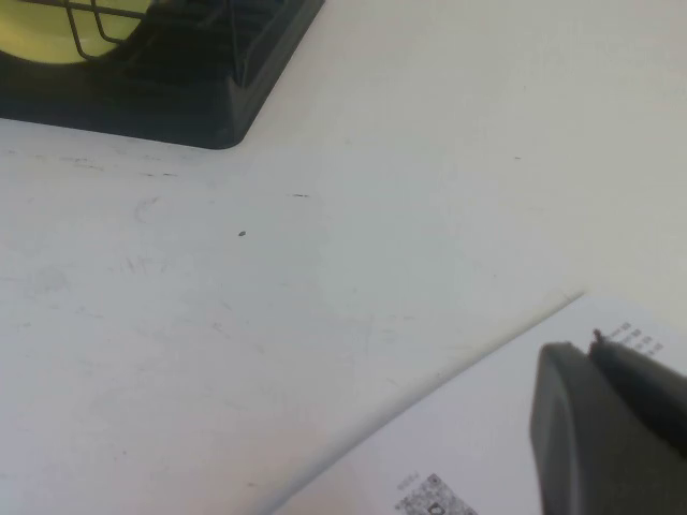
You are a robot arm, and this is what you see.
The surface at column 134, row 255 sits 13 inches from the camera.
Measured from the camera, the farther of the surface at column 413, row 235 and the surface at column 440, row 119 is the surface at column 440, row 119.
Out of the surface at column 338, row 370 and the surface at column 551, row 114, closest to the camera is the surface at column 338, row 370.
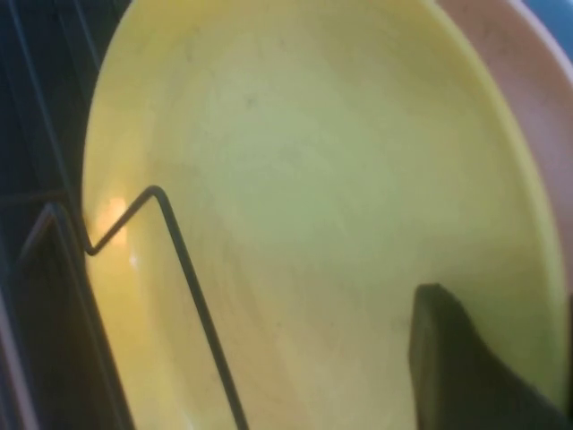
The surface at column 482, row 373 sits 3 inches from the camera.
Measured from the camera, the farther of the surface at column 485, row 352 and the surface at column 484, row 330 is the surface at column 484, row 330.
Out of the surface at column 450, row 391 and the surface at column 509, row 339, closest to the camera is the surface at column 450, row 391.
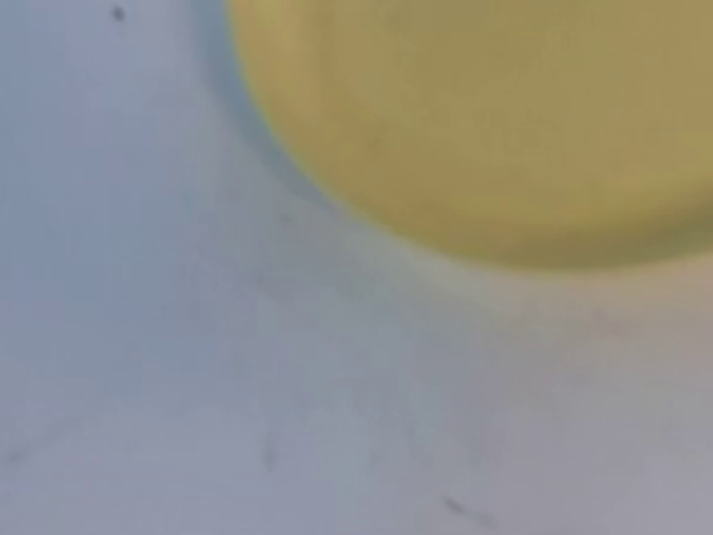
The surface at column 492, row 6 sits 15 inches from the camera.
